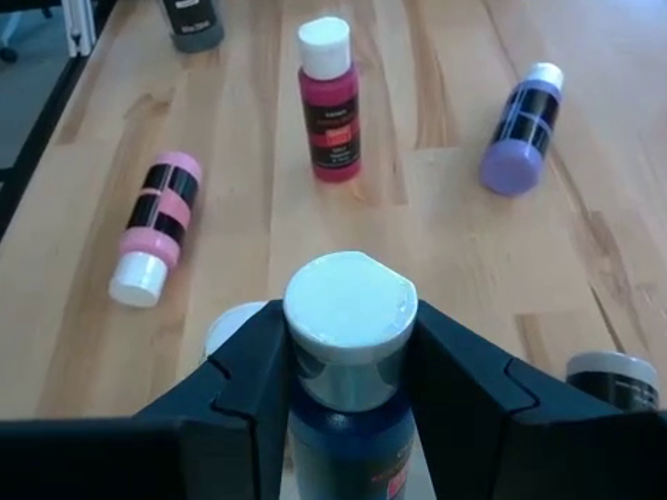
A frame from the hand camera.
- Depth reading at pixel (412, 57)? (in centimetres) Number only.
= 38.3
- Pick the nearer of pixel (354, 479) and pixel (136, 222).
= pixel (354, 479)
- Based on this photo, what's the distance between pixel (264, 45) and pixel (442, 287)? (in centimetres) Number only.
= 28.6
